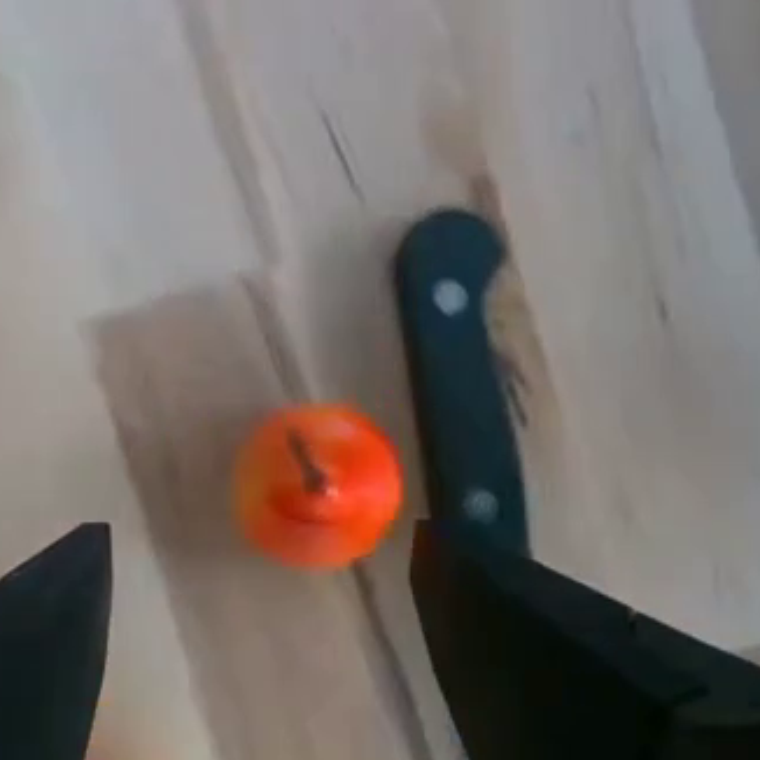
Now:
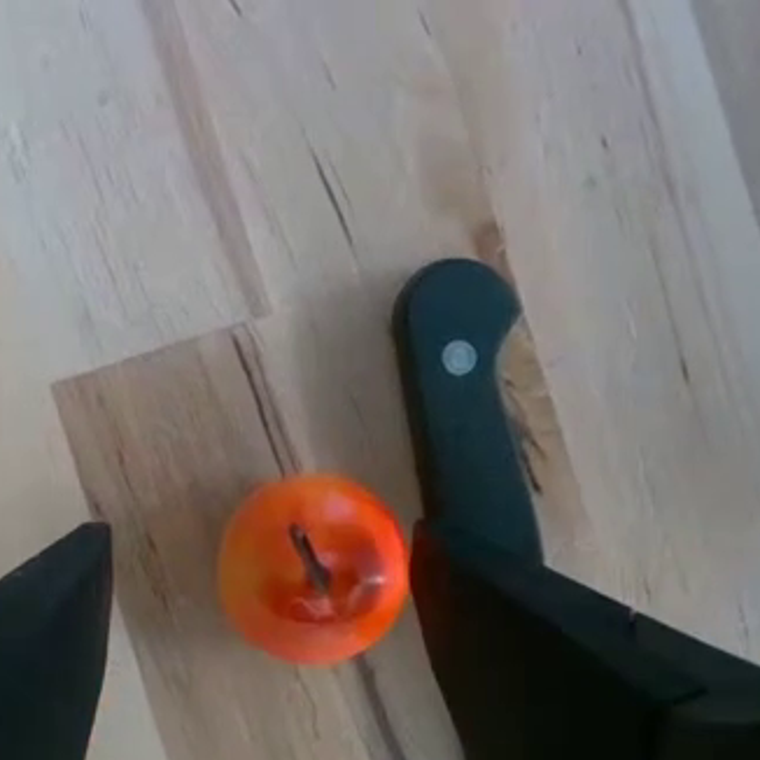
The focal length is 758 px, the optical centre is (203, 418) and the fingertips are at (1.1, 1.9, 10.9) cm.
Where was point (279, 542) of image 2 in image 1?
[284, 455]
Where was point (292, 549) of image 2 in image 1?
[296, 460]
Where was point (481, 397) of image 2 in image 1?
[470, 335]
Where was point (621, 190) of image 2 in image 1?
[607, 144]
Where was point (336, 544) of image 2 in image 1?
[336, 457]
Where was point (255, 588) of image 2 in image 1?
[265, 499]
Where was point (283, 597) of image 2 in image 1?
[289, 503]
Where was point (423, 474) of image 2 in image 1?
[417, 405]
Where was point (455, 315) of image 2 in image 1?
[448, 261]
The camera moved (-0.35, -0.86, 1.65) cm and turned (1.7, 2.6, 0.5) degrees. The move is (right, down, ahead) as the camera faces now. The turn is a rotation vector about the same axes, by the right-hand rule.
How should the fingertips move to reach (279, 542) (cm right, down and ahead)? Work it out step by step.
Match in image 1: (284, 455)
Lens distortion: small
With the camera's turn undone = (284, 455) rotated by (-1.7, -2.6, -0.5) degrees = (250, 477)
Shift in y = 477 - 542 = -65 px
Pixels from centre = 477 - 418 = 59 px
Depth = (focal length · move down - pixels from centre · move ahead) / shift = (758 · (-0.86) - 59 · 1.65) / (-65) = (-651.88 - 97.35) / (-65) = -749.23 / (-65) = 11.5 cm
Right of the camera = (x - centre x) · depth / focal length = (279 - 203) · 11.5 / 758 = 1.2 cm
Down from the camera = (y - centre y) · depth / focal length = (542 - 418) · 11.5 / 758 = 1.9 cm
Offset = (right, down, depth) - fingertips = (1.2, 1.9, 11.5) - (1.1, 1.9, 10.9) = (0.1, 0.0, 0.6) cm
If I closed now, would that point be between the fingertips? maybe
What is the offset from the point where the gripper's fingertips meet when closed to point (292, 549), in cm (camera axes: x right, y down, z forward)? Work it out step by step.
Match in image 1: (296, 460)
Lens distortion: small
With the camera's turn undone = (296, 460) rotated by (-1.7, -2.6, -0.5) degrees = (262, 482)
Shift in y = 482 - 549 = -67 px
Pixels from centre = 482 - 418 = 64 px
Depth = (focal length · move down - pixels from centre · move ahead) / shift = (758 · (-0.86) - 64 · 1.65) / (-67) = (-651.88 - 105.6) / (-67) = -757.48 / (-67) = 11.3 cm
Right of the camera = (x - centre x) · depth / focal length = (292 - 203) · 11.3 / 758 = 1.3 cm
Down from the camera = (y - centre y) · depth / focal length = (549 - 418) · 11.3 / 758 = 2.0 cm
Offset = (right, down, depth) - fingertips = (1.3, 2.0, 11.3) - (1.1, 1.9, 10.9) = (0.2, 0.1, 0.4) cm
If I closed now, would that point be between the fingertips? yes
